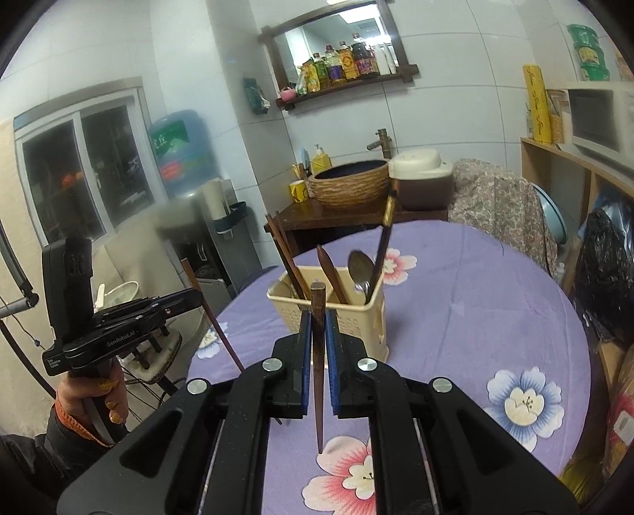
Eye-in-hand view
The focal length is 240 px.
- Find the depth of point (164, 372).
- About 60.0 cm
- What distance separates point (505, 370) from the camera?
- About 24.6 cm
- Please tell me the depth of point (351, 288) as seen from the camera.
- About 32.9 cm
- Can you measure point (208, 262) to point (168, 84)?
- About 104.9 cm
- distance point (351, 288) and point (112, 282)
- About 110.1 cm
- What is the depth value of point (112, 282)?
- About 81.7 cm
- What depth does the camera see point (208, 262) at?
- About 110.1 cm
- What distance separates point (168, 84) from the camera?
- About 91.5 cm
